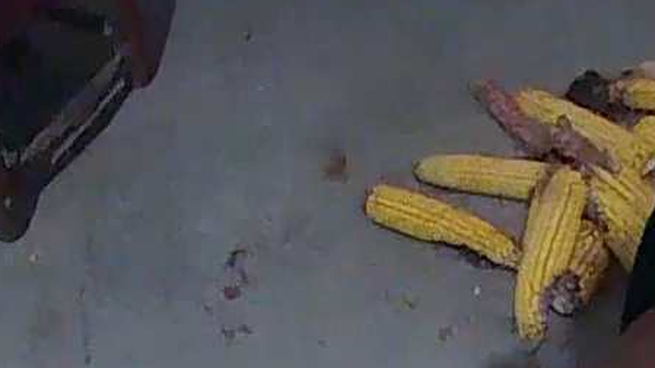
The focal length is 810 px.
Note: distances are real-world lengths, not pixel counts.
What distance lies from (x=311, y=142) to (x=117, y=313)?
1.110 ft

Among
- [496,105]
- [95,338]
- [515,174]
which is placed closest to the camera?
[95,338]

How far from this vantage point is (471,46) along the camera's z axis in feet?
3.456

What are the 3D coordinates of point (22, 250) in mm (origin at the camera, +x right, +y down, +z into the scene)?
(-377, 82, 986)

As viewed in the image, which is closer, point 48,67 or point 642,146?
point 642,146

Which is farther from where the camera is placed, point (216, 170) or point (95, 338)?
point (216, 170)

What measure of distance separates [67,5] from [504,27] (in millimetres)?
576

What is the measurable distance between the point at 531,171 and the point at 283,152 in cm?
31.4

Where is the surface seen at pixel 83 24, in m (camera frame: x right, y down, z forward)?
(-0.337, -0.221, 1.120)

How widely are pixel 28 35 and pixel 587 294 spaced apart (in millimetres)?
815

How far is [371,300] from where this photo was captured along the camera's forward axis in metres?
0.928

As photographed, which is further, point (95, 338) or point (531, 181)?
point (531, 181)

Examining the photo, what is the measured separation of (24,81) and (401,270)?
0.663 metres

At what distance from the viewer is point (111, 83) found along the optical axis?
1.189 m

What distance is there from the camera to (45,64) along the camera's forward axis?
1210mm

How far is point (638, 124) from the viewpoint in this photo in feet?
3.470

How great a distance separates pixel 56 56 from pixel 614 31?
0.812m

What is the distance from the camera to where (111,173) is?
3.617 feet

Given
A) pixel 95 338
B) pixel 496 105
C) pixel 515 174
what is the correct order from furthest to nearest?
1. pixel 496 105
2. pixel 515 174
3. pixel 95 338

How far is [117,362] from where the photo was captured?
864 millimetres

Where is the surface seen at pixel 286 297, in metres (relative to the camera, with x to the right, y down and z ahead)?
(-0.048, 0.131, 0.940)

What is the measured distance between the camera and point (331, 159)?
1.109 meters

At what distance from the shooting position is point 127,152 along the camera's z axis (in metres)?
1.098
